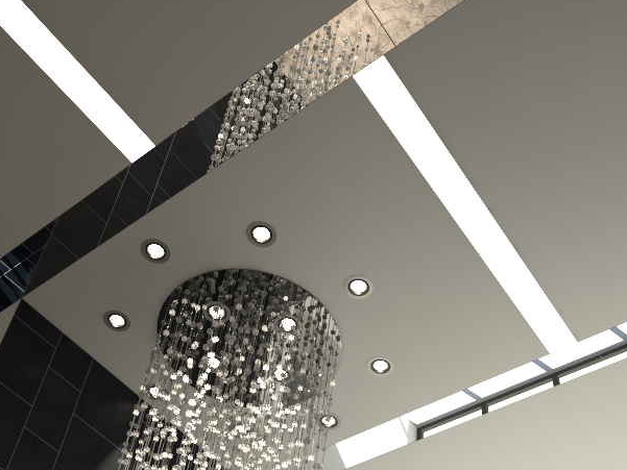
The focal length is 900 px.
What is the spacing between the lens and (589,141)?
5.21 m

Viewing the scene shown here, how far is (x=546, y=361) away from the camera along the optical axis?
617 cm

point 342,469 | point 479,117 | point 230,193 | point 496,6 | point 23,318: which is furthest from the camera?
point 342,469

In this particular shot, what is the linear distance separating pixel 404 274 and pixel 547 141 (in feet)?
3.93

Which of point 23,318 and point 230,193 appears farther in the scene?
point 23,318

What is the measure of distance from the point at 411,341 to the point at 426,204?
1.08 meters

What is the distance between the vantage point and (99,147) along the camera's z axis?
557 cm

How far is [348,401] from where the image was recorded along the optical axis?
6.60 metres

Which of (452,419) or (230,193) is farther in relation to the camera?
(452,419)

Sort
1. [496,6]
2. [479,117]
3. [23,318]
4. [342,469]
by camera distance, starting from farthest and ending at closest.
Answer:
[342,469]
[23,318]
[479,117]
[496,6]

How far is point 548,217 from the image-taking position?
5512mm

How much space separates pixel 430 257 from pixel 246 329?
1231mm

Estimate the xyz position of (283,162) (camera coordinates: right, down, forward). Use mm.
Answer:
(-173, -398, 5491)

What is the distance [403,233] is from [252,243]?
94 centimetres

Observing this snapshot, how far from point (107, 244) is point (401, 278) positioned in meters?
1.89

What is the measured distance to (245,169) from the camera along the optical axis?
5.54 metres

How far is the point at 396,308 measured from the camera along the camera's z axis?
6.03 meters

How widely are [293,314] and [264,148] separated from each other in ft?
3.99

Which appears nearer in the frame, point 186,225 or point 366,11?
point 366,11

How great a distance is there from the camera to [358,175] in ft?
18.0

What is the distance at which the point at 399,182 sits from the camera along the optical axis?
5486mm

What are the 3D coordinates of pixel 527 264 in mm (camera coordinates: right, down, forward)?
(1324, 180, 5717)

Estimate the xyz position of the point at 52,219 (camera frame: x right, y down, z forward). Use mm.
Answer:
(-1636, -85, 5906)
